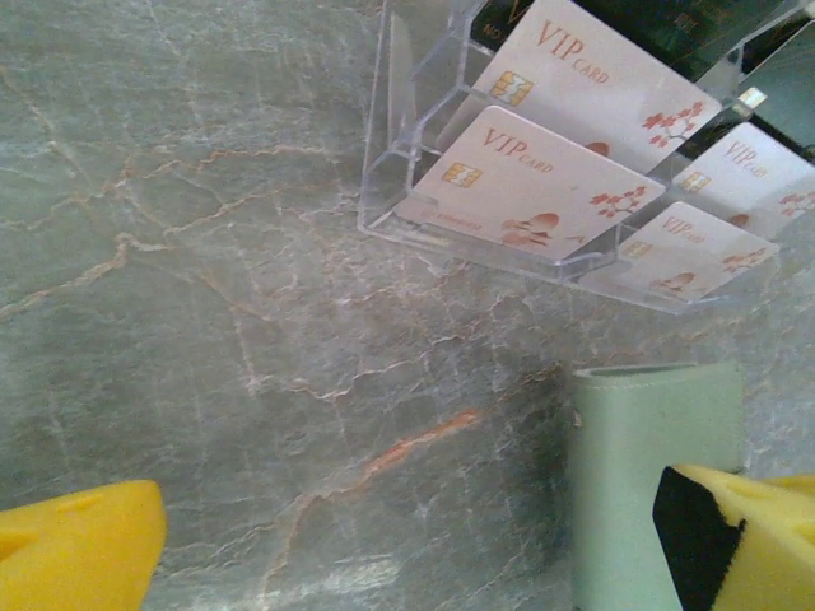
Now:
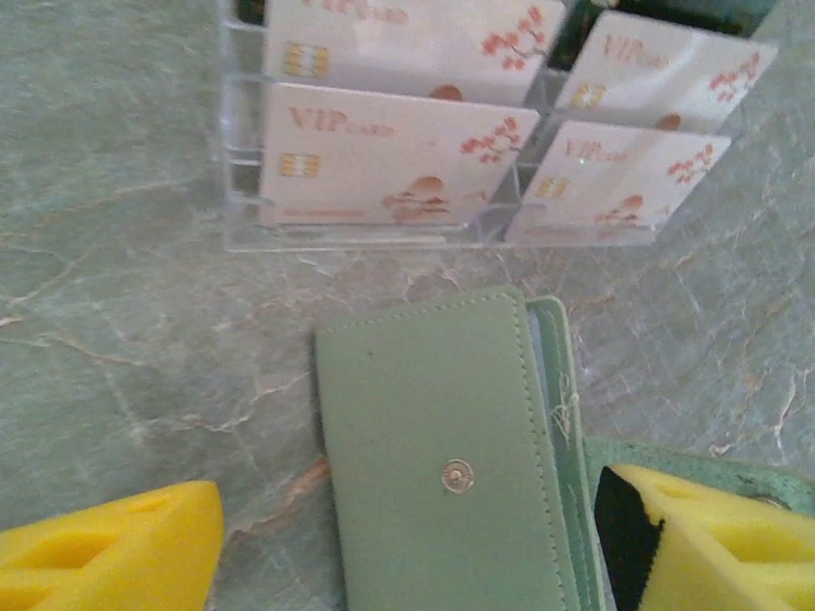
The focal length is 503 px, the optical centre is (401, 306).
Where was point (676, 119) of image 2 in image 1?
[745, 219]
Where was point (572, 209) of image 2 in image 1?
[640, 271]
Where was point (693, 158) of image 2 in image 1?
[746, 255]
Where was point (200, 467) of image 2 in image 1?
[299, 429]
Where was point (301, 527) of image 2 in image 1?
[370, 503]
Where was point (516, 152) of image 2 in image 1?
[629, 214]
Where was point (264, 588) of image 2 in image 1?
[329, 553]
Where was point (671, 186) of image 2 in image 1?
[718, 273]
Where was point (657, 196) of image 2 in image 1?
[704, 278]
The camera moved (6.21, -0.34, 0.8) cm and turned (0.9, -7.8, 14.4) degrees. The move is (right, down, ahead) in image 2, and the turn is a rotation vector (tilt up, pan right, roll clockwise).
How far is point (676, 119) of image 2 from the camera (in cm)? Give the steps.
Same point in image 1: (745, 219)
Lens distortion: small
Corrected for the turn = (745, 219) rotated by (-0.9, 7.8, -14.4) degrees = (817, 118)
Shift in x = 817 - 676 = 141 px
Pixels from centre = 817 - 401 = 416 px
Depth = (focal length · move right - pixels from centre · move ahead) / shift = (503 · 6.21 - 416 · 0.8) / 141 = (3123.63 - 332.8) / 141 = 2790.83 / 141 = 19.8 cm
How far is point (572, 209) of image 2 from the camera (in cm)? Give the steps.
Same point in image 1: (640, 271)
Lens distortion: small
Corrected for the turn = (640, 271) rotated by (-0.9, 7.8, -14.4) degrees = (712, 205)
Shift in x = 712 - 572 = 140 px
Pixels from centre = 712 - 401 = 311 px
Depth = (focal length · move right - pixels from centre · move ahead) / shift = (503 · 6.21 - 311 · 0.8) / 140 = (3123.63 - 248.8) / 140 = 2874.83 / 140 = 20.5 cm
